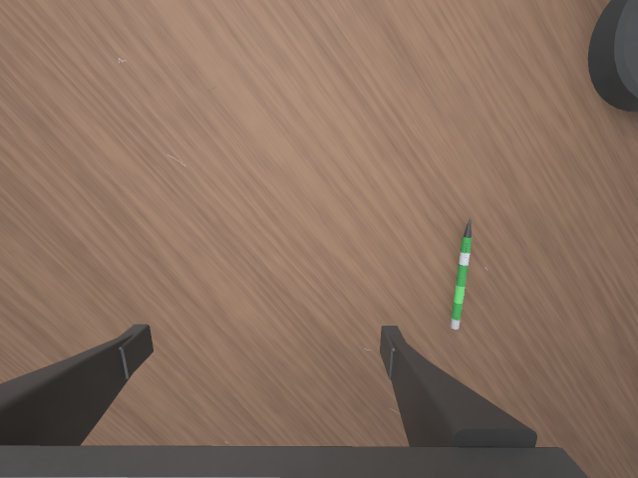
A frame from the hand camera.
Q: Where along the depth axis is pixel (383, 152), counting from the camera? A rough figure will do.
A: It's about 20 centimeters away.
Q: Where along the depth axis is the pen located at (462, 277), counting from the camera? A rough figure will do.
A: It's about 22 centimeters away.
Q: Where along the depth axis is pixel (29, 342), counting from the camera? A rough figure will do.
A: It's about 24 centimeters away.
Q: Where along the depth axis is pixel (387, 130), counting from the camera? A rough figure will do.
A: It's about 20 centimeters away.
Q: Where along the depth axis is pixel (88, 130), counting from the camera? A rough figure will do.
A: It's about 20 centimeters away.
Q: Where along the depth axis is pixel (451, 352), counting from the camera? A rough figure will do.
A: It's about 24 centimeters away.
